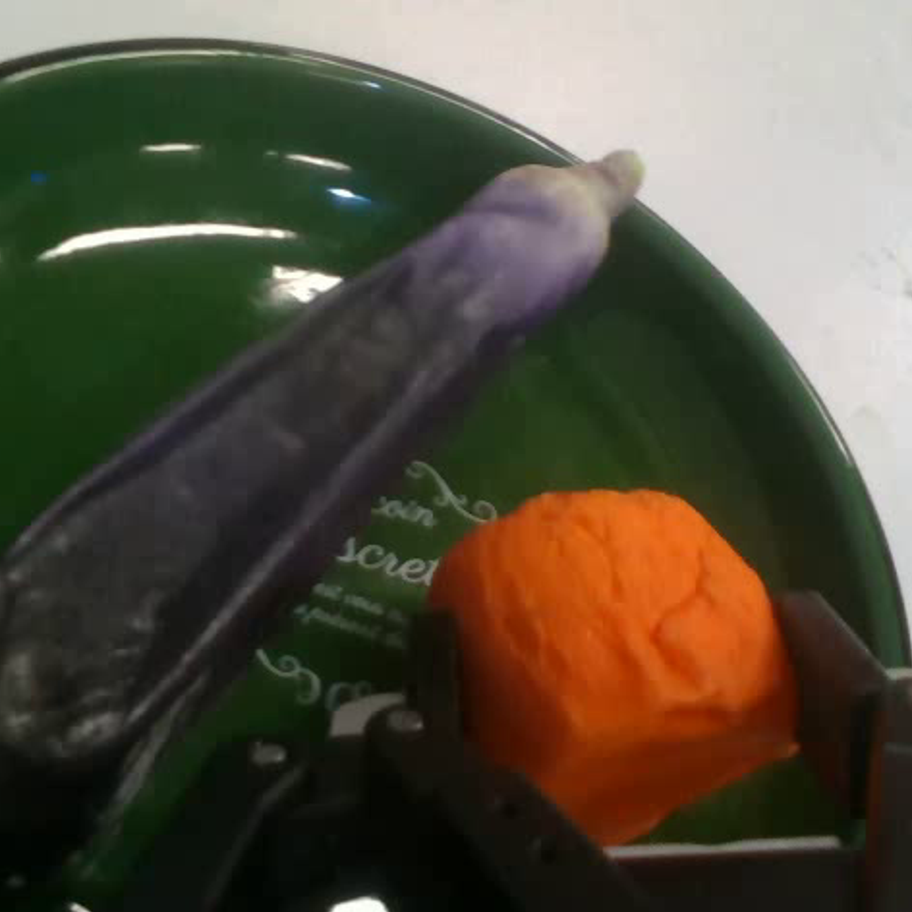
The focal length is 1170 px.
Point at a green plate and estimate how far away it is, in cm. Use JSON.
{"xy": [29, 256], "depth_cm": 24.0}
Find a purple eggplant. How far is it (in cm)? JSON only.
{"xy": [18, 715], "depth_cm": 16.5}
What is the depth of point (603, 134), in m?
0.345
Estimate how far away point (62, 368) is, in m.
0.234
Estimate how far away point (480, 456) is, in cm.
26.1
